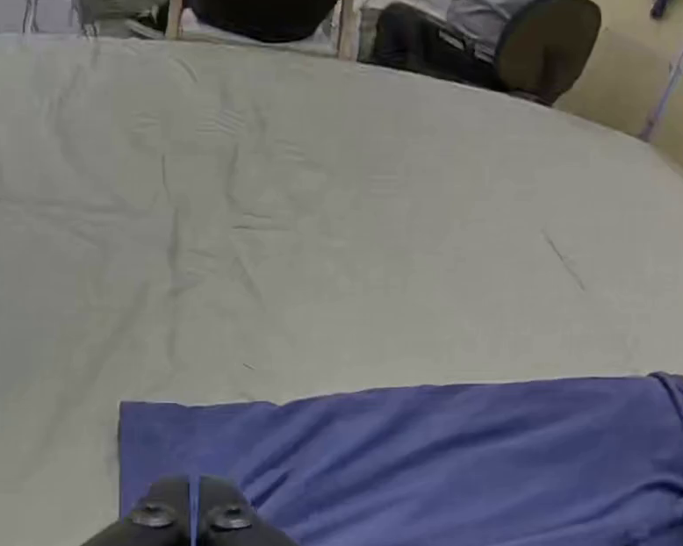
Please compare the point at 591,269 and the point at 145,263 and say which is nearer to the camera. Answer: The point at 145,263
I want to know how far the point at 467,295 is from the point at 217,209. Answer: 28.1 centimeters
which one is more distant the point at 263,480 or the point at 467,295 Answer: The point at 467,295
At what distance from the camera does the point at 217,209 appear? Answer: 51.9 centimeters
Are the camera and the point at 590,501 separated by more than 20 centimeters? Answer: Yes
camera to the point at 51,369 distance pls Answer: 31.5 centimeters
